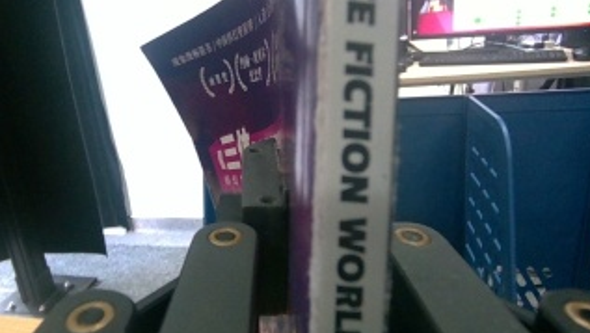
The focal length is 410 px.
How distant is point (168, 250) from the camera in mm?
1812

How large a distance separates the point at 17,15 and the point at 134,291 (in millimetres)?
1067

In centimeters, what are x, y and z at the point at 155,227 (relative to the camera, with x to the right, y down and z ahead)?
(-70.4, 30.9, 199.8)

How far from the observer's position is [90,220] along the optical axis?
1494mm

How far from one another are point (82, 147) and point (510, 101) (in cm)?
144.1

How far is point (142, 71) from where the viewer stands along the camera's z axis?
1771 mm

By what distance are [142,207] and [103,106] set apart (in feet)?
1.78

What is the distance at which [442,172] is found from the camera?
30.2cm

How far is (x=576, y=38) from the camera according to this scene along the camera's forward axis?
4.951ft

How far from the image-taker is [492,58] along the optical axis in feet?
4.88

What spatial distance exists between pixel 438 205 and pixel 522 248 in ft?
0.23

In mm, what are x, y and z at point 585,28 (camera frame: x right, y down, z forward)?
(994, -476, 1454)

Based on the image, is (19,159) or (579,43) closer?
(19,159)

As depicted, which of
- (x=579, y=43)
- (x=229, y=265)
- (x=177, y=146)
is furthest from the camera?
(x=177, y=146)

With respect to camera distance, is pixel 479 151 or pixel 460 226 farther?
pixel 460 226

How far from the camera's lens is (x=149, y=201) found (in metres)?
1.98

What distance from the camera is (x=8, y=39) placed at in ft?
4.06
